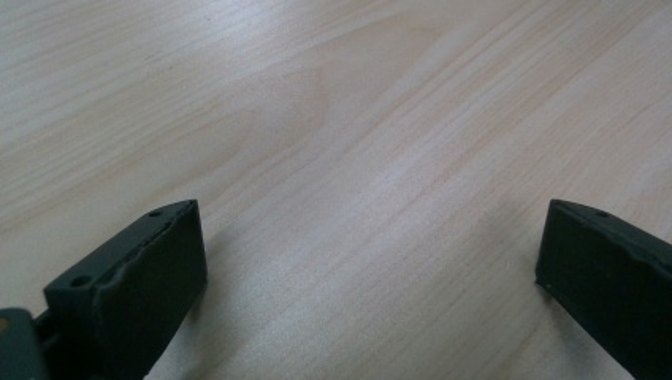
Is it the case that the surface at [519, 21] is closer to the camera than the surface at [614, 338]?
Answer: No.
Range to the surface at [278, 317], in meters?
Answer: Depth: 0.095 m.
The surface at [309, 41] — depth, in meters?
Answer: It's roughly 0.142 m from the lens.
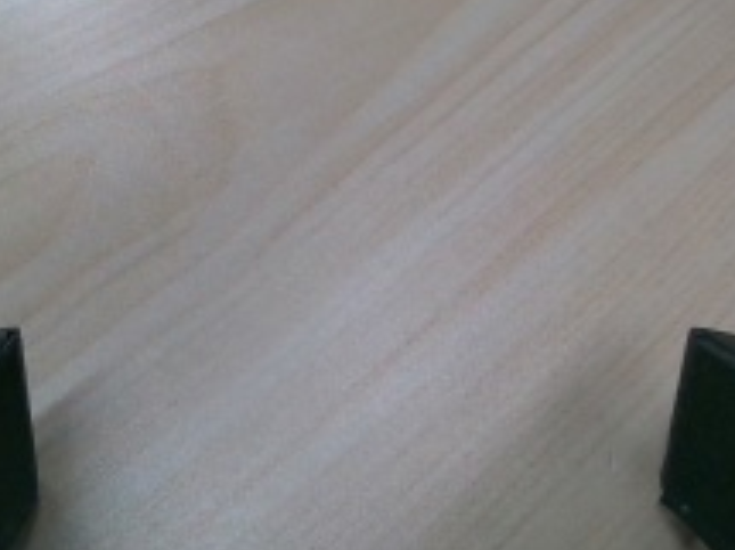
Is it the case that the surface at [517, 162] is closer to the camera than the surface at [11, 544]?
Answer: No.
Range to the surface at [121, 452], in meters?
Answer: Depth: 0.101 m.
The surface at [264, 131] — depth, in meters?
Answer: It's roughly 0.134 m from the lens.
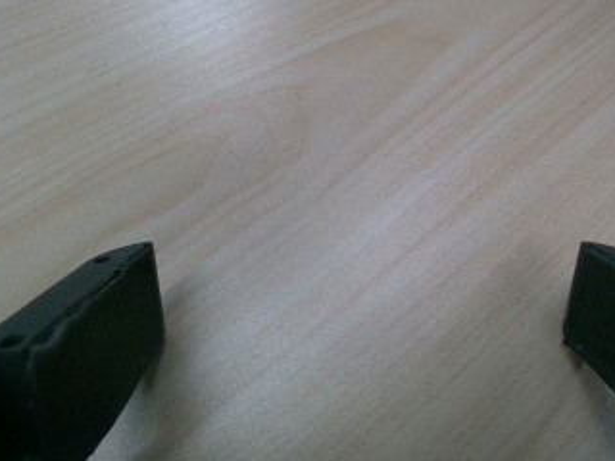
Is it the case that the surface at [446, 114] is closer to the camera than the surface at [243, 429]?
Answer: No.
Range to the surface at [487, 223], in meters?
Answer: Depth: 0.112 m.
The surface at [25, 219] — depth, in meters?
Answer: It's roughly 0.116 m from the lens.
